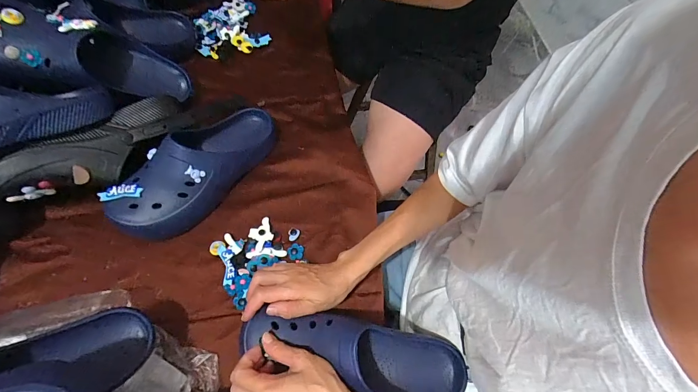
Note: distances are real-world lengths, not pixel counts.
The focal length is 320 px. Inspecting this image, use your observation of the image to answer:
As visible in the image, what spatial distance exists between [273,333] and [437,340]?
21.8cm

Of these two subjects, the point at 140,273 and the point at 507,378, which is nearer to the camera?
the point at 507,378

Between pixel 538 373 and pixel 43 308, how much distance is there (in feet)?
1.818

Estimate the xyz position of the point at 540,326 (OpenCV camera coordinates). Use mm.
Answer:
(146, 100, 243)

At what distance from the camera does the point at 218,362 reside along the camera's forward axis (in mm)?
438

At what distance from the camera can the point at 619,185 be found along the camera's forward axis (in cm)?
18.8

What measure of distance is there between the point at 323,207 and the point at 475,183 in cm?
25.1

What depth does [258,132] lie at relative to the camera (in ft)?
1.915

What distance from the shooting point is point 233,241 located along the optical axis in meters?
0.504

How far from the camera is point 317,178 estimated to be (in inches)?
22.03

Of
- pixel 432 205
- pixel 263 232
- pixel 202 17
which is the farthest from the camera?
pixel 202 17

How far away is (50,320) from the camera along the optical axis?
391 millimetres

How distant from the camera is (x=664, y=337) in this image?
0.151 metres

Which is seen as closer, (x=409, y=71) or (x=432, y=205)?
(x=432, y=205)

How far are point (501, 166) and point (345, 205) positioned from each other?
27.2 cm

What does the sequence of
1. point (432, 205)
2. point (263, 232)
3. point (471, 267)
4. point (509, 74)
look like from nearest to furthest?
point (471, 267) → point (432, 205) → point (263, 232) → point (509, 74)

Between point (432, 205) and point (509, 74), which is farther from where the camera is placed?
point (509, 74)

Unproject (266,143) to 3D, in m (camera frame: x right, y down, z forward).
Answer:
(-0.151, -0.096, 0.583)

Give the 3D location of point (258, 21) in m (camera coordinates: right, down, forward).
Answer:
(-0.217, -0.421, 0.768)

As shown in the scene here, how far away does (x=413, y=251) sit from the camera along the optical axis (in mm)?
581

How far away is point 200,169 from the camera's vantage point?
0.490 metres

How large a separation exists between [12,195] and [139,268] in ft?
0.657

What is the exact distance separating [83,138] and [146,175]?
0.113m
